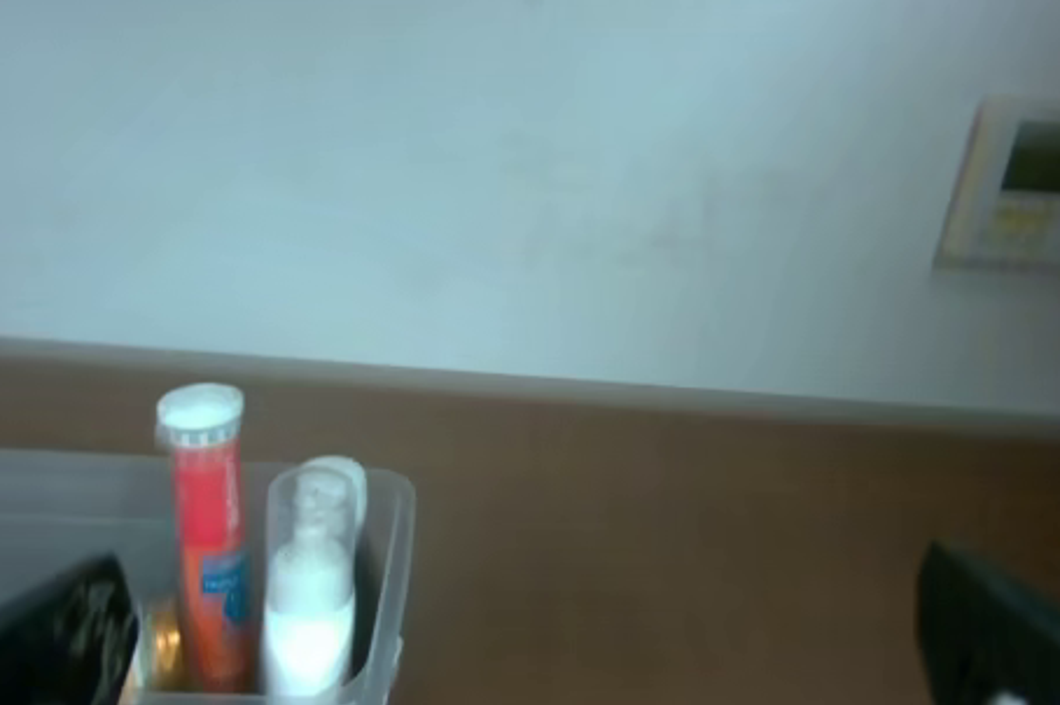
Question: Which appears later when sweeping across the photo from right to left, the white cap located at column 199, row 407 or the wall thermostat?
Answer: the white cap

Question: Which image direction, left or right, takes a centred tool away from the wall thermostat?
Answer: left

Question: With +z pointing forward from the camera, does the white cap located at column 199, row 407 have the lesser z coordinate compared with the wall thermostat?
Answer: yes

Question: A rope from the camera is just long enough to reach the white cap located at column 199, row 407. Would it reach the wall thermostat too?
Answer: no

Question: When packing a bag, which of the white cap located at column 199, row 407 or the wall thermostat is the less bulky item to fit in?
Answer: the white cap

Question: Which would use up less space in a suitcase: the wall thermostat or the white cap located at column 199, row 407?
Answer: the white cap

